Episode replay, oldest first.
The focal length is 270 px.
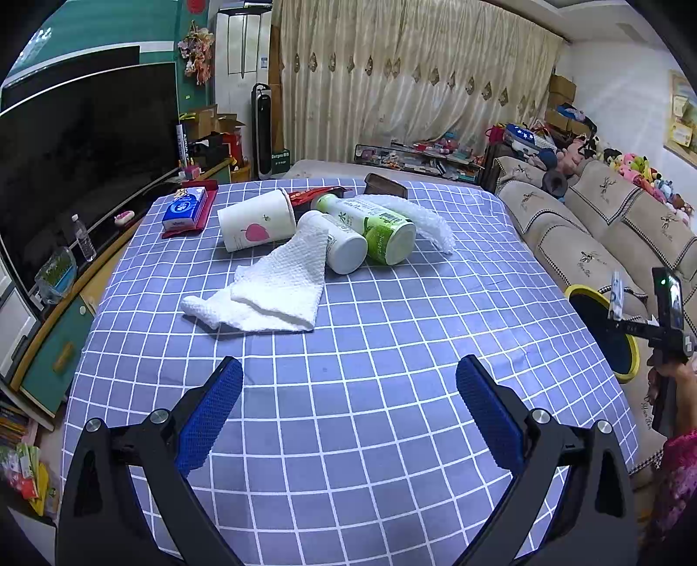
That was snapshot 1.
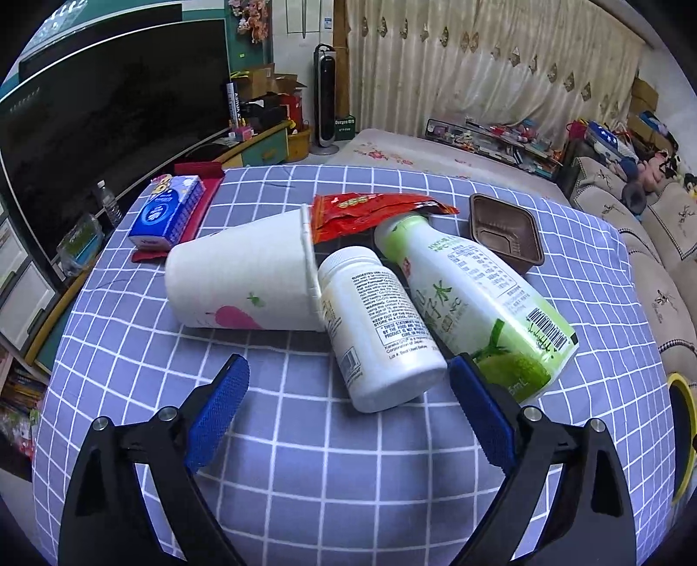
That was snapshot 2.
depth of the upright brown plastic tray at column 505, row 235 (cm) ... 20
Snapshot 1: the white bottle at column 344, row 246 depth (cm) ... 27
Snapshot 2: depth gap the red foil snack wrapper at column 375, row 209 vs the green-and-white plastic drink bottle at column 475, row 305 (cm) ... 7
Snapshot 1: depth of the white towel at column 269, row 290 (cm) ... 25
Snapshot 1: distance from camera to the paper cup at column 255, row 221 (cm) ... 28
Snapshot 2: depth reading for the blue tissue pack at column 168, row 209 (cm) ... 19
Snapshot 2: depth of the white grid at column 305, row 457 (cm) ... 11
